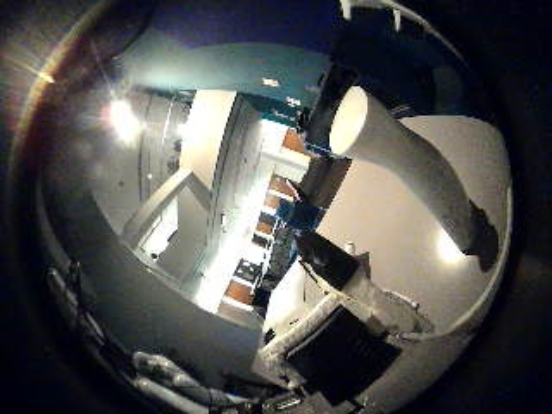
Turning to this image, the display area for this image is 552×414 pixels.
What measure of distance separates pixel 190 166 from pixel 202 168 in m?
0.480

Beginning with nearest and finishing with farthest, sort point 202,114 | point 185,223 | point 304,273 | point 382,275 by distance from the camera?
1. point 382,275
2. point 304,273
3. point 202,114
4. point 185,223

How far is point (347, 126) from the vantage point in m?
0.069

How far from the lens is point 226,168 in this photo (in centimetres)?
393.0

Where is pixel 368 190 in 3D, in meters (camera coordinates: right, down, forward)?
(0.342, -0.051, 0.416)

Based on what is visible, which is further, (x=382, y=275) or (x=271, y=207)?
(x=271, y=207)

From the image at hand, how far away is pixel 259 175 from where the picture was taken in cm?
581.8

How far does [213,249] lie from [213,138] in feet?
12.562

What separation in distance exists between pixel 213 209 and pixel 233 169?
1.508m

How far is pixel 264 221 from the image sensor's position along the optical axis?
6.178 m

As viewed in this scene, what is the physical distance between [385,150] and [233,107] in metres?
4.204

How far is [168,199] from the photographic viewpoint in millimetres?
2861

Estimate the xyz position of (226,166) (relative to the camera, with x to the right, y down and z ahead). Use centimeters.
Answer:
(-150.4, -119.4, 387.6)

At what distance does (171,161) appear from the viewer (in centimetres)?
369.6

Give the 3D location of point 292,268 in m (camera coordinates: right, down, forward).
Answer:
(0.143, 0.522, 1.003)

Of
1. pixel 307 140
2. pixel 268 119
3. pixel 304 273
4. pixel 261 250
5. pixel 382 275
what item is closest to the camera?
pixel 382 275

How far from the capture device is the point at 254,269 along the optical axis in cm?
557.7

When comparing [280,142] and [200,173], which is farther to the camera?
[280,142]

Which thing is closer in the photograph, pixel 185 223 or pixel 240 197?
pixel 185 223

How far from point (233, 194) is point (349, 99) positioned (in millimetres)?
5072

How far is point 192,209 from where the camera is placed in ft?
11.780

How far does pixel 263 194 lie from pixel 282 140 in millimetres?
2545

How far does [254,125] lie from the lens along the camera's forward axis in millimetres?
4416
